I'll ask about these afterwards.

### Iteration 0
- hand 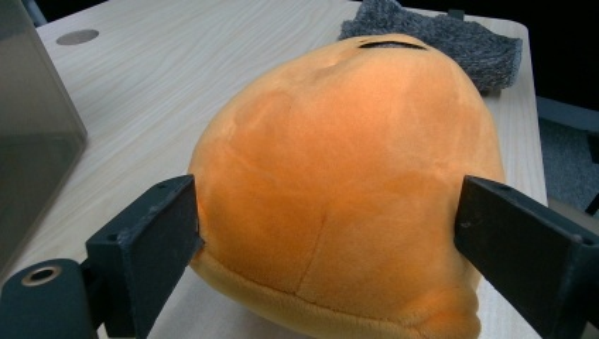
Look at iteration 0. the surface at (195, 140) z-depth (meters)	0.241

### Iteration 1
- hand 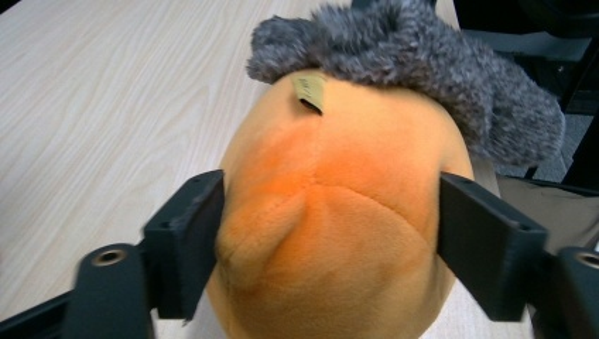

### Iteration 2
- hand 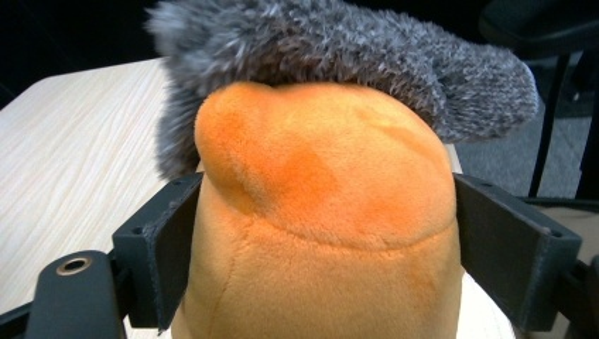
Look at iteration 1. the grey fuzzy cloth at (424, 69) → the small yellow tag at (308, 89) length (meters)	0.042
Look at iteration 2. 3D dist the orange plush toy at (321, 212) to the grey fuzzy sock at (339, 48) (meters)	0.042

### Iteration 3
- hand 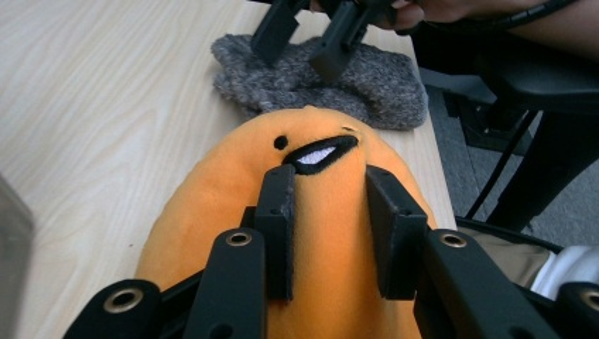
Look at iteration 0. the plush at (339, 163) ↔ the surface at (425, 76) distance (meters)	0.038
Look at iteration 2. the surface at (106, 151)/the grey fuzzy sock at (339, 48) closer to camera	grey fuzzy sock at (339, 48)
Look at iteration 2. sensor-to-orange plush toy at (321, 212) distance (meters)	0.065
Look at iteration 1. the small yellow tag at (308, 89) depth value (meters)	0.095
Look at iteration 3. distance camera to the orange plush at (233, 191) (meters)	0.109
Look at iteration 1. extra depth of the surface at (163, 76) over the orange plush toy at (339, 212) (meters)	0.224
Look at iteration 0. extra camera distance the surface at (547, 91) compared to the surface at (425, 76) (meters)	0.976
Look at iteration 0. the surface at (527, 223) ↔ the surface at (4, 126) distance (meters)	0.236
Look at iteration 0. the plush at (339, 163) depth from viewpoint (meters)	0.085
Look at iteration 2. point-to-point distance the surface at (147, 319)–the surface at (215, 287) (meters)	0.015
